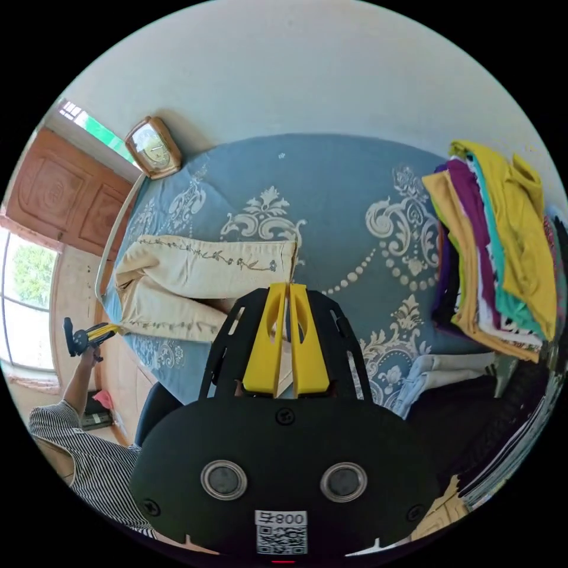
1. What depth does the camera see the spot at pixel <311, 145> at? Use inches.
About 17.8 inches from the camera.
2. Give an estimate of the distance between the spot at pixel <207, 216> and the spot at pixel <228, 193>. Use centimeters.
It's about 11.1 centimeters.
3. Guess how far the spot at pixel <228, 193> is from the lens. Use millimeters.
That's 518 millimeters.
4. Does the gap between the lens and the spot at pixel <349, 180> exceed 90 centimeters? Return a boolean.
false
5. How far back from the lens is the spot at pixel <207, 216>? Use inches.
Maybe 20.9 inches.
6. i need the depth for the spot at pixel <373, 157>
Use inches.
15.2 inches or so.
